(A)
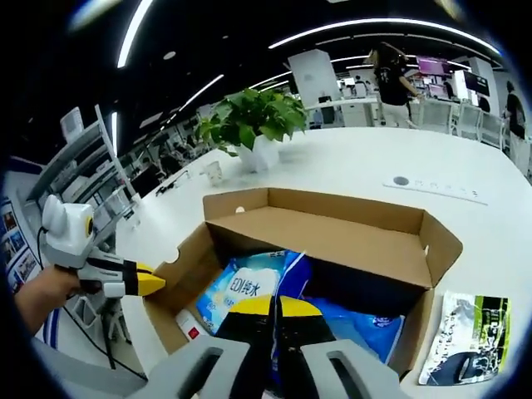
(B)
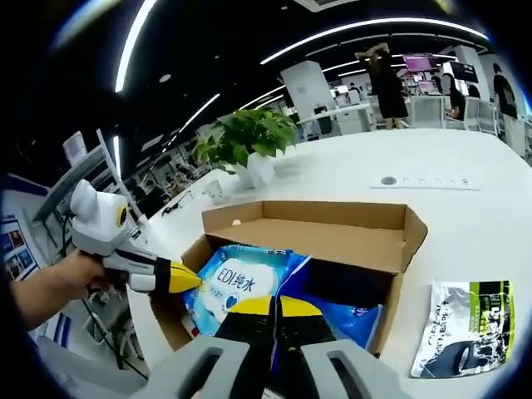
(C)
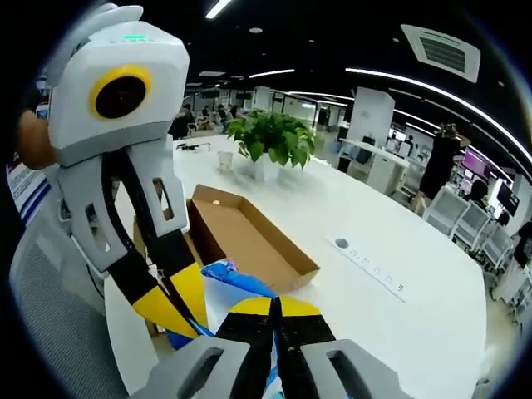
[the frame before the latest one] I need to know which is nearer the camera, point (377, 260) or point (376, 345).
Point (376, 345)
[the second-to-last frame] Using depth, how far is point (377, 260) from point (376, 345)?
Approximately 7.5 cm
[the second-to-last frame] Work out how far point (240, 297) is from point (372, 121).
Approximately 319.3 cm
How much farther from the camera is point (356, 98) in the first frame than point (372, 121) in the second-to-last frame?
142.2 cm
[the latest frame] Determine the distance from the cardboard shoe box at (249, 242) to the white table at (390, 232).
Approximately 50.5 cm
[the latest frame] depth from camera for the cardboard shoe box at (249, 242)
Approximately 36.3 cm
